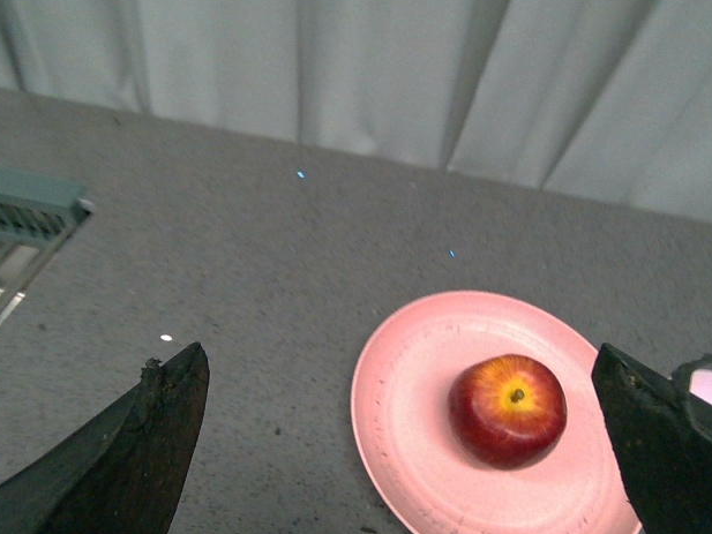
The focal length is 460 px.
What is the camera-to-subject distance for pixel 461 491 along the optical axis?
0.327 metres

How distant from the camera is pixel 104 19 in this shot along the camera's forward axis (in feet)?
1.820

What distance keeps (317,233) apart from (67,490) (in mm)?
447

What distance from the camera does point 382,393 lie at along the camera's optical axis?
1.215 feet

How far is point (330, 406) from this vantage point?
36.6cm

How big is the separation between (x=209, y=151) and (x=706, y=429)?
0.590m

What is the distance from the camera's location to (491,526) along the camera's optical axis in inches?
12.35

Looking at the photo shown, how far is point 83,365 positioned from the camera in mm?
370

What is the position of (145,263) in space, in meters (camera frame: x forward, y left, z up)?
(0.450, 0.207, 0.003)

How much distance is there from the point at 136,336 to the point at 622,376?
39.0 centimetres

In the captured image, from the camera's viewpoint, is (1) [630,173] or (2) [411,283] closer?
(2) [411,283]

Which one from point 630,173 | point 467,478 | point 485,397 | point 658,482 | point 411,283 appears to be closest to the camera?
point 658,482

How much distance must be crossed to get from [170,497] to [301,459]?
0.886 ft

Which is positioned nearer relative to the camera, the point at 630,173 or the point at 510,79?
the point at 510,79

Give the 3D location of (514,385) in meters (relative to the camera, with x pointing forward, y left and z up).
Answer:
(0.310, -0.107, -0.080)

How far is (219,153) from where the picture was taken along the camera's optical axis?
0.581m

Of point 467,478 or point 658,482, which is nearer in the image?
point 658,482

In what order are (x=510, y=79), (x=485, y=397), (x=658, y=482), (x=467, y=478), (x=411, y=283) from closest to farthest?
(x=658, y=482), (x=485, y=397), (x=467, y=478), (x=411, y=283), (x=510, y=79)

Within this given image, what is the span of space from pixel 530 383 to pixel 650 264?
31.8 cm

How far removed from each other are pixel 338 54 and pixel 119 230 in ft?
1.022

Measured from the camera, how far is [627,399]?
88 millimetres

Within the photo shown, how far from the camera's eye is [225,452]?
333mm

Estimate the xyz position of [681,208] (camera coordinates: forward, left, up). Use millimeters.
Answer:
(587, -415, 75)
